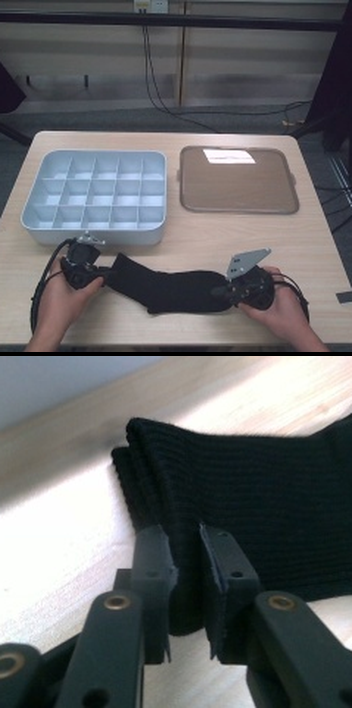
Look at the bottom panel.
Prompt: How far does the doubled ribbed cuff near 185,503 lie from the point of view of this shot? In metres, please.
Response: It's 0.101 metres away.

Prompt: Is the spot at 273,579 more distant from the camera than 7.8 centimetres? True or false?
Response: True

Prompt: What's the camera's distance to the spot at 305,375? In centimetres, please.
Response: About 17.1 centimetres from the camera.

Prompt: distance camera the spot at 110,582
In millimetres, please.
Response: That's 117 millimetres.

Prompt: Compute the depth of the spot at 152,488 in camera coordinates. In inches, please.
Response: Depth: 4.0 inches.

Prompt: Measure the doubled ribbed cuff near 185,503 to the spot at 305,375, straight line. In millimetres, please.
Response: About 120 millimetres, straight-line.

